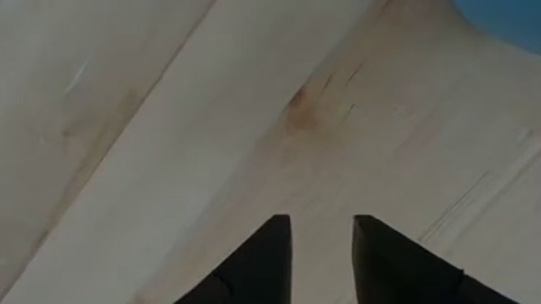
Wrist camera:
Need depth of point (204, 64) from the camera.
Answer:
Around 187 mm.
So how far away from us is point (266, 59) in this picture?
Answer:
That's 186 mm.
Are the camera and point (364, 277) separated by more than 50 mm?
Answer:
yes
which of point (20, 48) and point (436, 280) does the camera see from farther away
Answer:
Point (20, 48).
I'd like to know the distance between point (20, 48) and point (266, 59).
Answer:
Best guess: 97 mm.
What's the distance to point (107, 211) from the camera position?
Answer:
The camera is 203 mm from point (107, 211).
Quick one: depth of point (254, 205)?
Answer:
It's 201 mm away.
